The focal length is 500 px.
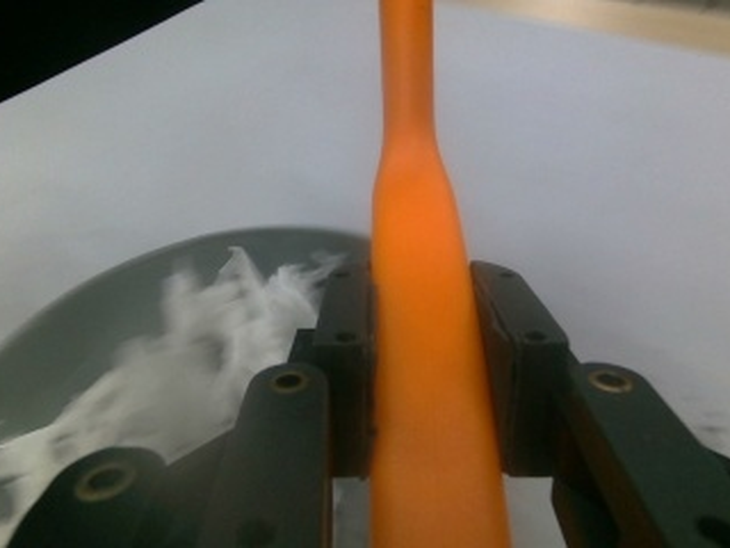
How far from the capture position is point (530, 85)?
0.283 meters

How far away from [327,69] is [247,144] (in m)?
0.088

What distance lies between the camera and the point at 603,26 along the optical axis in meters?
0.354

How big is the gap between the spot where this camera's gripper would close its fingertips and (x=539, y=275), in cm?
9.9

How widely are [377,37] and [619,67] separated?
0.162 m

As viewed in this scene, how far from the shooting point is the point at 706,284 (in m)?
0.178

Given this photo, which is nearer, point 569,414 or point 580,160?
point 569,414

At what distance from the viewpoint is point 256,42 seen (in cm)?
37.7

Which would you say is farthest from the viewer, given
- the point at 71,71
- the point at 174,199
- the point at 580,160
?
the point at 71,71

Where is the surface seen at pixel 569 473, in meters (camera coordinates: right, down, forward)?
(0.029, 0.029, 0.070)

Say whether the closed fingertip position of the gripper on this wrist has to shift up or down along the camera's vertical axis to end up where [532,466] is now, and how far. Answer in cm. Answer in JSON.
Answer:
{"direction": "down", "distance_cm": 2.5}

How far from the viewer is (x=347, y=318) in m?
0.085

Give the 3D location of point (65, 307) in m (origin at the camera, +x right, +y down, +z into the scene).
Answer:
(-0.107, 0.012, 0.178)

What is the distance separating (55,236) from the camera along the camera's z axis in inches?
10.19

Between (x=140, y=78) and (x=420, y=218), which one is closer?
(x=420, y=218)

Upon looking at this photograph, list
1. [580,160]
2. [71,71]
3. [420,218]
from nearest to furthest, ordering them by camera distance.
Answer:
[420,218]
[580,160]
[71,71]

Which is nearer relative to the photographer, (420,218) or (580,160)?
(420,218)

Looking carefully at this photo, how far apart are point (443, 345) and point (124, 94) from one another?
13.80 inches

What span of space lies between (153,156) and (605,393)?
0.290 m

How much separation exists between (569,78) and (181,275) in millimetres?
237

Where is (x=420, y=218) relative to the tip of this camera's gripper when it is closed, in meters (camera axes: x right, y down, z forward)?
(0.002, -0.020, 0.013)

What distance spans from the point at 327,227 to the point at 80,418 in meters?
0.123

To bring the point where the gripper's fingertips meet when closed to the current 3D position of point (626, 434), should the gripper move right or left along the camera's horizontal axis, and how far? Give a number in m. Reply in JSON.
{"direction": "right", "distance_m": 0.019}

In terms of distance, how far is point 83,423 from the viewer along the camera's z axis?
156 millimetres

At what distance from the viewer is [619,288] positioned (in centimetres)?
18.2

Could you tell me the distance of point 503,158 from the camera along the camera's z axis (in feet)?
0.799

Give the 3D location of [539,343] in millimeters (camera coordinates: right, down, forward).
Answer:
(26, 10, 74)
